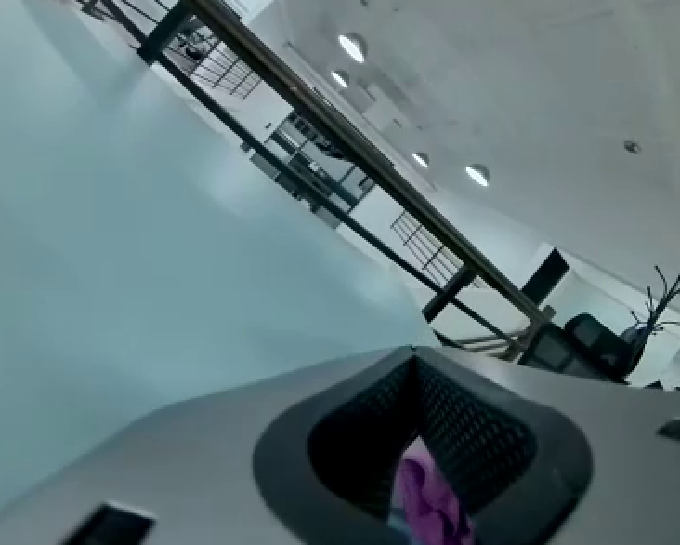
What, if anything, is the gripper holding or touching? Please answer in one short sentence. The gripper does not appear to be holding or touching anything.
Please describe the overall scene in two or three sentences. The image shows a tilted view of an indoor space, with a dark mesh-sided container holding a purple item on a pale surface in the foreground. A large, smooth, pale blue-green surface fills the left side. Dark railings, round ceiling lights, and dark chair-like furniture are visible in the background.
Distance of the dark railing located at (290, 125) from the lens? (Unit: m) 7.05
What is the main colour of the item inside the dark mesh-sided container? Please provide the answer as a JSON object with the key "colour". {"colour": "purple"}
Which one's nearer, the point at (266, 211) or the point at (614, 192)? point at (266, 211)
How far is the point at (500, 62) from where the picture was taken? (Unit: m) 2.50
